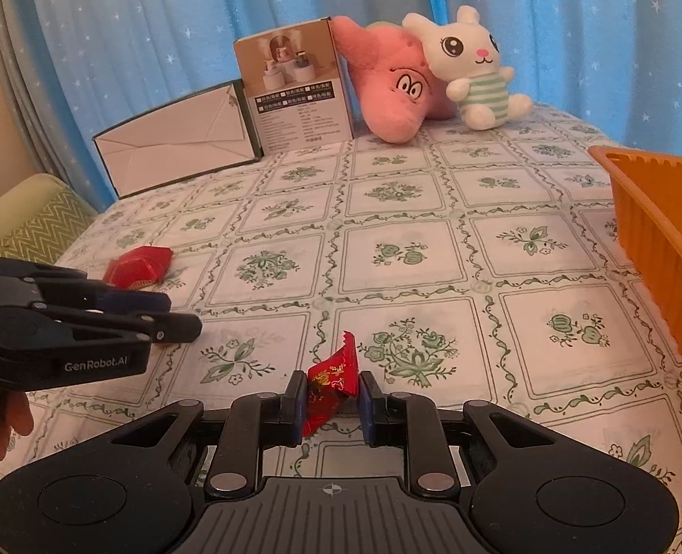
<question>What depth would a depth sensor at the camera report for the zigzag cushion at (34,233) in cm? Number only.</question>
<answer>83.1</answer>
<question>Please tell me the depth of the spot at pixel (394,32) as seen from the camera. In cm, please. Number only.</question>
<answer>41.6</answer>
<question>I need to know: is the spot at pixel (451,195) nearer the camera than the small red foil candy at (333,379) is? (Y/N)</question>
<answer>N</answer>
<question>What distance separates the spot at pixel (453,219) from the camera in cm? Number only.</question>
<answer>27.2</answer>
<question>So how far away from us is the spot at pixel (254,412) in this picture in cm? Number only.</question>
<answer>8.2</answer>
<question>The small red foil candy at (333,379) is how far from the zigzag cushion at (34,233) in cm? Number only.</question>
<answer>122.7</answer>
<question>How far away from the viewer does the spot at pixel (310,290) sit in cm? Number only.</question>
<answer>24.1</answer>
<question>Find the depth of the spot at pixel (287,136). In cm, please. Number only.</question>
<answer>48.2</answer>
